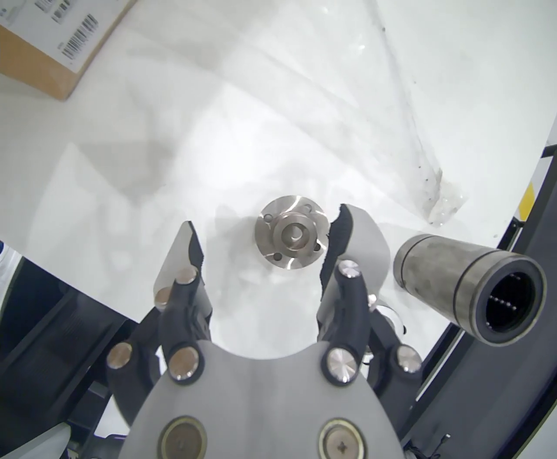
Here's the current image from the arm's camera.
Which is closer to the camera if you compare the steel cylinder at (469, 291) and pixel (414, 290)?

steel cylinder at (469, 291)

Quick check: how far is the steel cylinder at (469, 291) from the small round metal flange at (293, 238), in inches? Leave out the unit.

4.3

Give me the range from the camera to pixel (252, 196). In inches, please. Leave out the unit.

6.3

